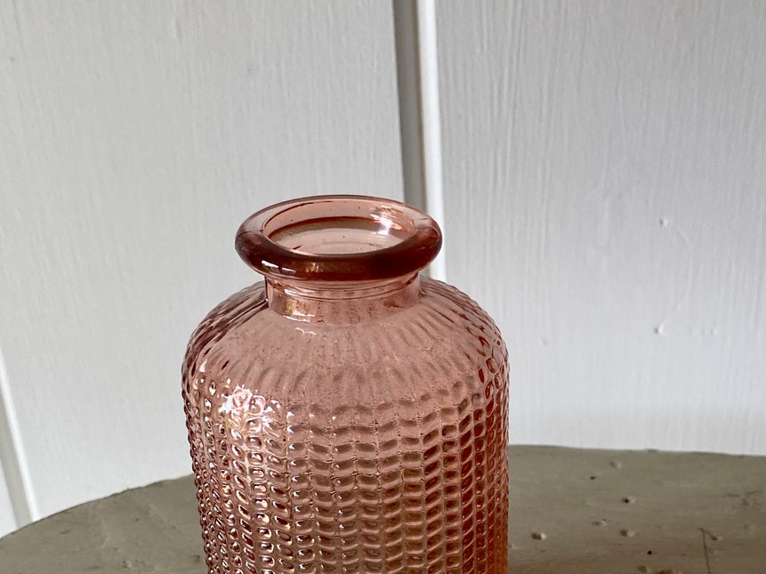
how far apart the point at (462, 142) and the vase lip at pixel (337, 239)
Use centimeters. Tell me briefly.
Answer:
Straight line: 17.3 centimetres.
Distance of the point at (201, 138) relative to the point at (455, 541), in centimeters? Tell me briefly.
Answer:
Roughly 21.7 centimetres.
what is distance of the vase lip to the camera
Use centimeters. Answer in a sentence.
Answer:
I'd estimate 47.1 centimetres.
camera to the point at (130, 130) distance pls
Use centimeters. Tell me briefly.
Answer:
63.2 centimetres, roughly.
